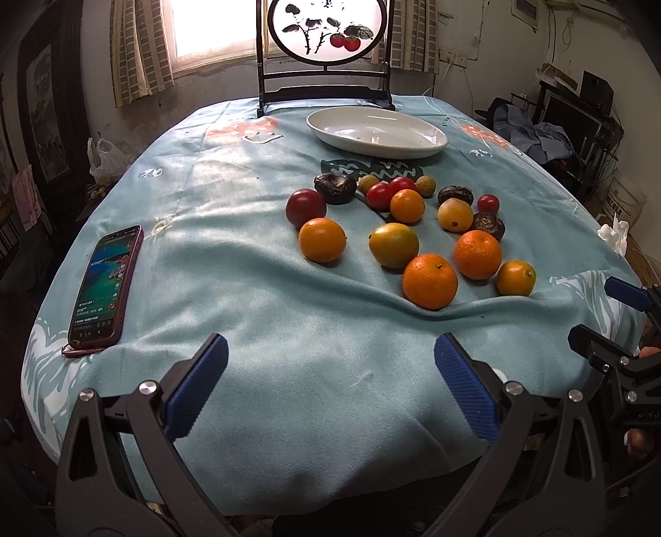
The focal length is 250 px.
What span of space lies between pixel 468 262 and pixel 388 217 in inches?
3.99

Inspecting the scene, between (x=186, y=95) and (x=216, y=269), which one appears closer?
(x=216, y=269)

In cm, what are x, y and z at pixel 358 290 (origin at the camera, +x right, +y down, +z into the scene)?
(2.1, 2.1, 18.9)

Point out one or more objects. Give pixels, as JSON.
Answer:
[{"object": "white plate", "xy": [438, 143]}, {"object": "phone", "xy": [105, 285]}]

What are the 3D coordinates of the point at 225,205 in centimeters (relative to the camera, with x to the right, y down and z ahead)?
(-12.4, -6.7, 27.8)

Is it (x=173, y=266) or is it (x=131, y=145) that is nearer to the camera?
(x=173, y=266)

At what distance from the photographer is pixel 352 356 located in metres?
0.148

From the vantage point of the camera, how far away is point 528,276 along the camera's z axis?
16.4cm

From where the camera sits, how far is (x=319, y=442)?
4.39 inches

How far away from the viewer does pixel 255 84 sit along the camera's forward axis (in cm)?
99.1

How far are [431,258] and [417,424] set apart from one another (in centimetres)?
11.7

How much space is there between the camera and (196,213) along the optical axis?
0.266 metres

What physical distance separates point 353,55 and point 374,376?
27.79 inches

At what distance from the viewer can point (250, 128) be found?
456 millimetres

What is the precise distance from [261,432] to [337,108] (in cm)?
55.2

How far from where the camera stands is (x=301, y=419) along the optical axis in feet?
0.396

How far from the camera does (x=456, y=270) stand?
214 millimetres

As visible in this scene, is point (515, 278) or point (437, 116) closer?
point (515, 278)
